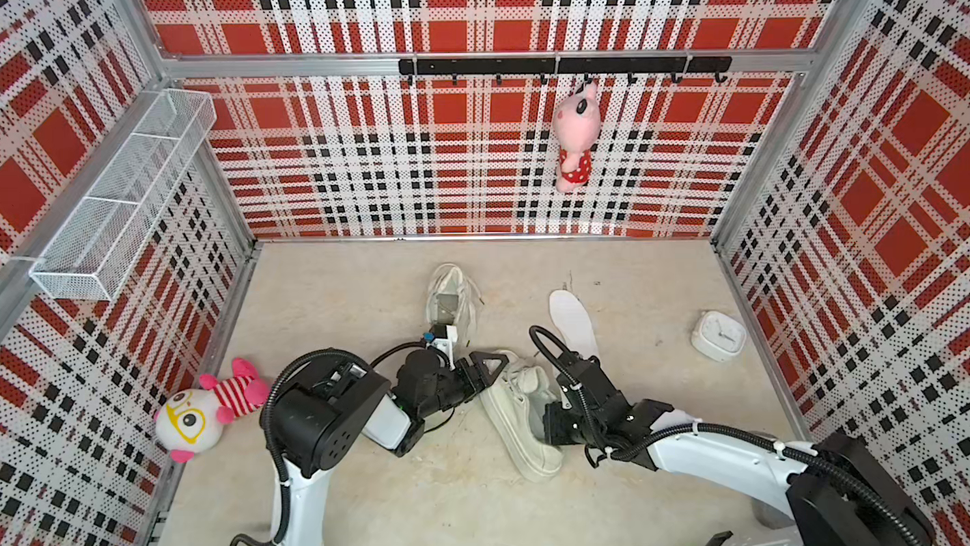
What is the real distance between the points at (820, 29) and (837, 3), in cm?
4.4
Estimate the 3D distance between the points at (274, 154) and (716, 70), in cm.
89.4
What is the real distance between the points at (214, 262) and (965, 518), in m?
1.38
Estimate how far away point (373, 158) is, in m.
1.11
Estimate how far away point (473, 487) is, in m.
0.86
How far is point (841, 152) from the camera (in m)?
0.89
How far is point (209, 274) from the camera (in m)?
1.12
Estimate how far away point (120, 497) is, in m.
0.82
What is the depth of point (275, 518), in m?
0.60
